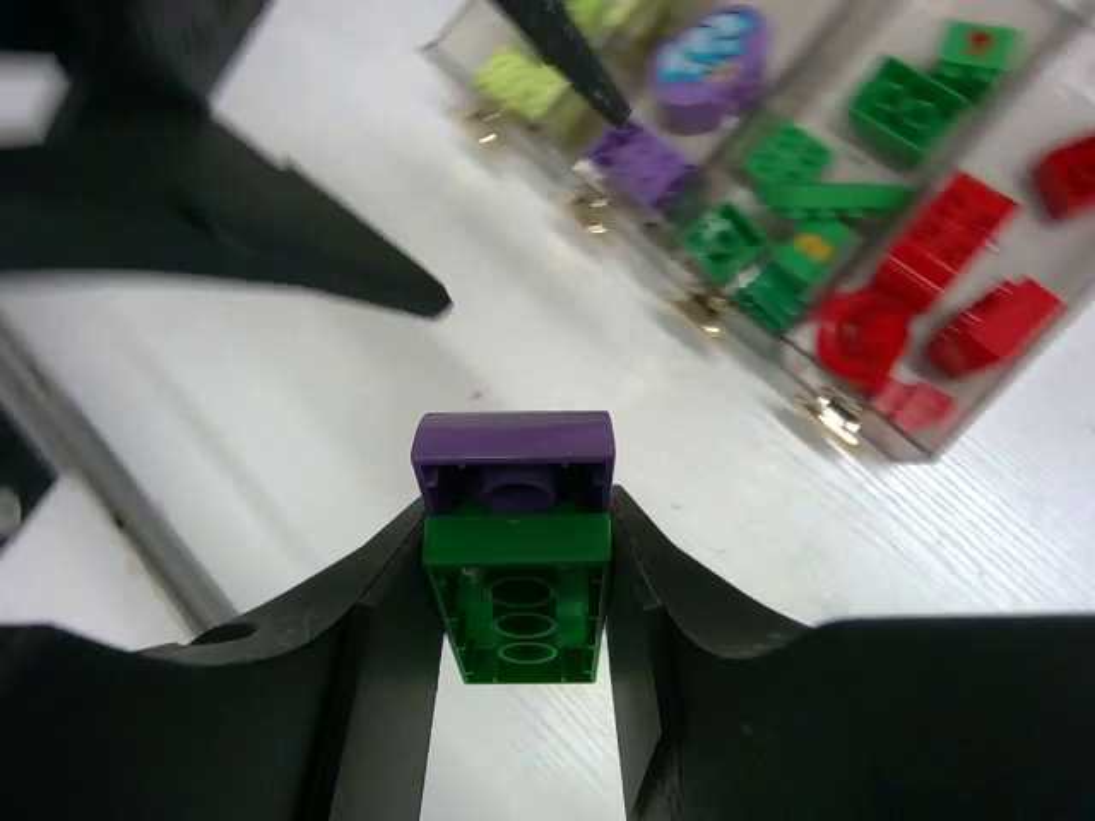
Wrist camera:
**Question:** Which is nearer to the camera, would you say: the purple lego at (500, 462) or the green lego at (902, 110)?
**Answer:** purple lego

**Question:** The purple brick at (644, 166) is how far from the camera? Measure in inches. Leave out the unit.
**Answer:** 14.0

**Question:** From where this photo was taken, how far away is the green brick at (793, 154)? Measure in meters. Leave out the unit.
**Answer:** 0.336

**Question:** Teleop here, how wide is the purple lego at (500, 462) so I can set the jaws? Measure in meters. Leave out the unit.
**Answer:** 0.018

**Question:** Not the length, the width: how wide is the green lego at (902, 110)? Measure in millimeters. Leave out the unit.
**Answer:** 44

